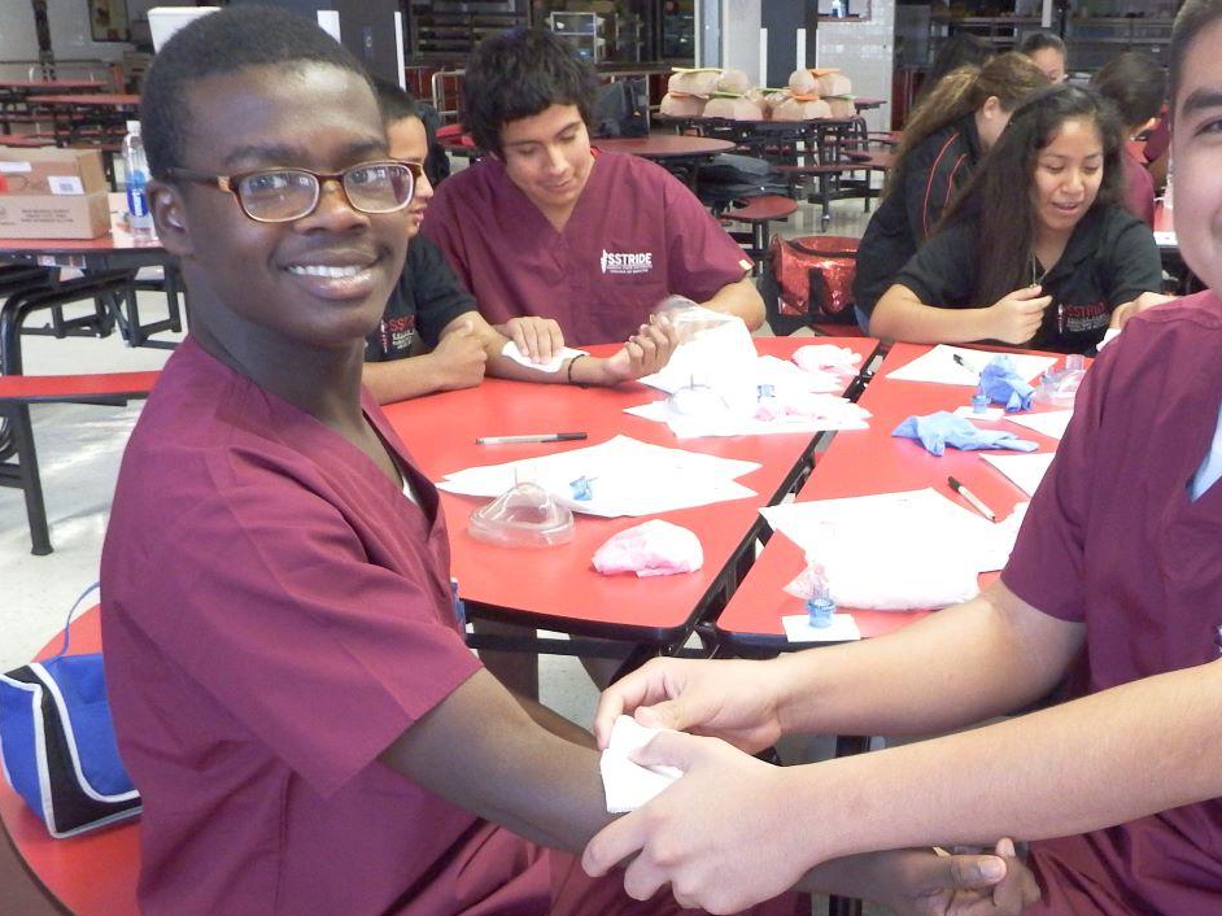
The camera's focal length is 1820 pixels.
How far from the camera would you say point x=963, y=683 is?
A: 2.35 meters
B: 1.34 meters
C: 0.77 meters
B
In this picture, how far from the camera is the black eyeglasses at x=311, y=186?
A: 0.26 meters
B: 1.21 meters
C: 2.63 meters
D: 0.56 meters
B
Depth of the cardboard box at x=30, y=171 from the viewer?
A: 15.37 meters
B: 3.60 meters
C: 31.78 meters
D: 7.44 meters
B
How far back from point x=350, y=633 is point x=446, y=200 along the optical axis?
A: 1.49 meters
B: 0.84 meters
A
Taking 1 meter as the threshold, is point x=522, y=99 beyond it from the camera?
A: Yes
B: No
A
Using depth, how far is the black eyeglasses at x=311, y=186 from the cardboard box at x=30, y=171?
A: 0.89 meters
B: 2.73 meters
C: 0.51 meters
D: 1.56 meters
B
